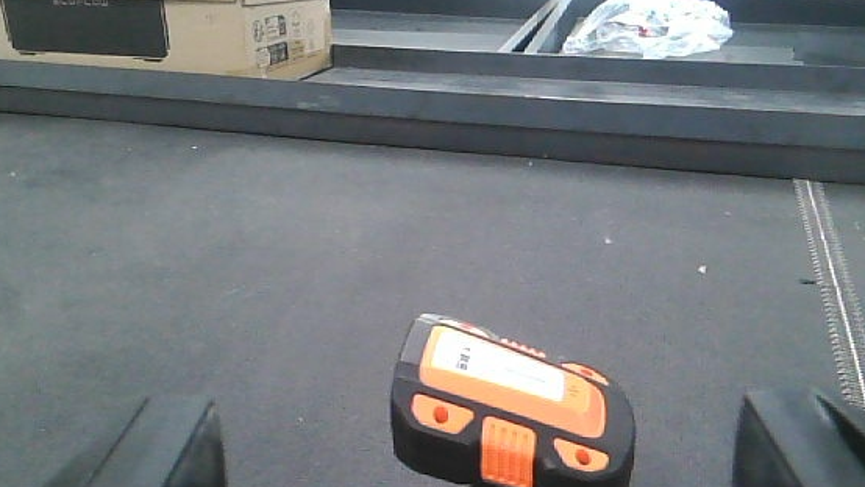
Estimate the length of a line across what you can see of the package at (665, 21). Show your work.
Physical span: about 29.7 cm
Endpoints: (588, 17), (730, 25)
Span in the image = sqrt((730 - 588)^2 + (25 - 17)^2) = 142 px
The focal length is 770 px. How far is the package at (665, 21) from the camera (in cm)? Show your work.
Distance = focal length * physical span / span in the image = 770 * 29.7 / 142 = 161.0 cm
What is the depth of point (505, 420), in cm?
30.6
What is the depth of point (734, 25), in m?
1.834
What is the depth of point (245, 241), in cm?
78.7
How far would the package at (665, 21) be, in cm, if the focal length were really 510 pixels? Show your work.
Distance = focal length * physical span / span in the image = 510 * 29.7 / 142 = 106.7 cm
